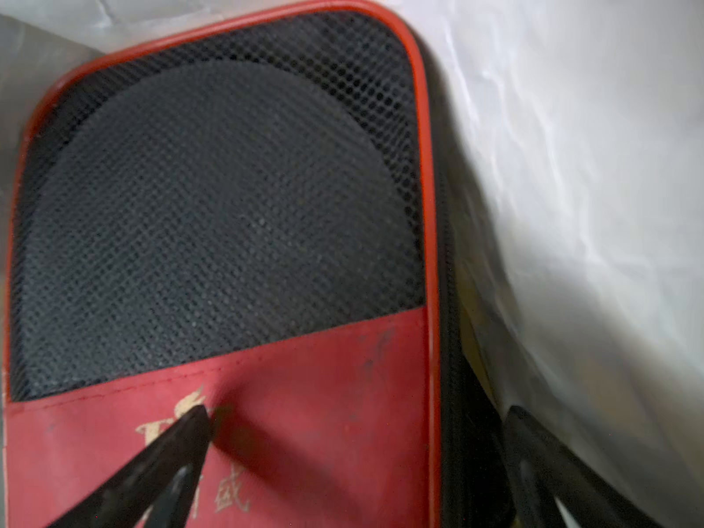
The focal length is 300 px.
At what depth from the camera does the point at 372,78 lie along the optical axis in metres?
0.096

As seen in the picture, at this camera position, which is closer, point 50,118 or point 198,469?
point 198,469

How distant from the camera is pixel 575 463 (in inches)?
2.70

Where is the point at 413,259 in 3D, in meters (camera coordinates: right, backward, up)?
(0.020, -0.096, 0.001)

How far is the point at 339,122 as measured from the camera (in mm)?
98

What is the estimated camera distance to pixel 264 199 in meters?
0.101

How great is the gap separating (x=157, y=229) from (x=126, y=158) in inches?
1.26

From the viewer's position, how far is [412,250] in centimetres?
9.6

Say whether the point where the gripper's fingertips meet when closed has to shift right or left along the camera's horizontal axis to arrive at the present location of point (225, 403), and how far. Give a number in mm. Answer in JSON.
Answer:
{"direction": "left", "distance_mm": 46}

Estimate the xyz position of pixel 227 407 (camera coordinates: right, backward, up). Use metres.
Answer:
(-0.042, -0.103, -0.046)

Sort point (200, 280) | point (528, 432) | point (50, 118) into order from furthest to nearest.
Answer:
point (50, 118) → point (200, 280) → point (528, 432)

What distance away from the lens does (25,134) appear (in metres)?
0.127

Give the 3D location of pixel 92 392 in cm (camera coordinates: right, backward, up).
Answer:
(-9.6, -11.2, -4.4)

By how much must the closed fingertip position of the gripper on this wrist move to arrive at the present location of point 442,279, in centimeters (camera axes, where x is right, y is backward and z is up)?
(2.7, -0.1, 4.5)

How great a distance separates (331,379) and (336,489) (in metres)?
0.030

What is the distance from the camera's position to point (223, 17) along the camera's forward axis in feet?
0.369

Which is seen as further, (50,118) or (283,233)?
(50,118)

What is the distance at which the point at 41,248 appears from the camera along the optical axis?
119 mm

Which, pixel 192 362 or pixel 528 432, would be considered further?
pixel 192 362

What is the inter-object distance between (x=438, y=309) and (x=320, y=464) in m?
0.060

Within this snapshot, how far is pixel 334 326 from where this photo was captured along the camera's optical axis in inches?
3.92

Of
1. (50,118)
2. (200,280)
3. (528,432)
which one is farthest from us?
(50,118)

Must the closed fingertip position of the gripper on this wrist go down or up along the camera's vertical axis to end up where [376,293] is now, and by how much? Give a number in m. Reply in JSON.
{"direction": "up", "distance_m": 0.041}

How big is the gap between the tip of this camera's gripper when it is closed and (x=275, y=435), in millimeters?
28

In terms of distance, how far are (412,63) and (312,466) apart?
122 mm
